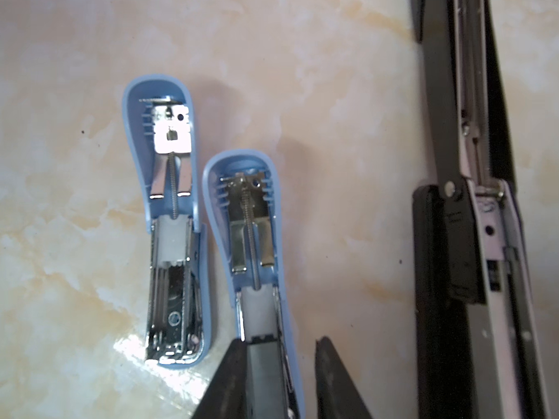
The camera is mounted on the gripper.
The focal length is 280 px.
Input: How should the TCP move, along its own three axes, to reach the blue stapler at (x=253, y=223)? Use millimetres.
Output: The hand-frame displacement from the fingertips to the blue stapler at (x=253, y=223) is 9 millimetres to the left, 28 millimetres up and 33 millimetres forward.
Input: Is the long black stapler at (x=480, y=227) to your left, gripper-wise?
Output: no
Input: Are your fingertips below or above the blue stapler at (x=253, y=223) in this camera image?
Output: The fingertips appear below the blue stapler at (x=253, y=223) in the camera image.
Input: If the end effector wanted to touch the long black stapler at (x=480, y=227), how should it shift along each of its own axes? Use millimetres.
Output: It's 76 millimetres to the right, 31 millimetres up and 25 millimetres forward.
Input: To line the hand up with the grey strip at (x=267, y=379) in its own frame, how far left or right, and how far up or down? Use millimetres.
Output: The in-plane displacement from the gripper axis to the grey strip at (x=267, y=379) amounts to 3 millimetres to the left and 22 millimetres down.
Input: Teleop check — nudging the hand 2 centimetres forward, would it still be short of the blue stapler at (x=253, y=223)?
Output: yes
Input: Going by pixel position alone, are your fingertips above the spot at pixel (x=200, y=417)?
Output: Yes.
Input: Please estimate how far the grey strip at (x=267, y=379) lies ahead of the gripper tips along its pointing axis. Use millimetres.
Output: 5 millimetres in the pointing direction.
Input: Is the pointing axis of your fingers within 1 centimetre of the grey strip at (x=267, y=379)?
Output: no
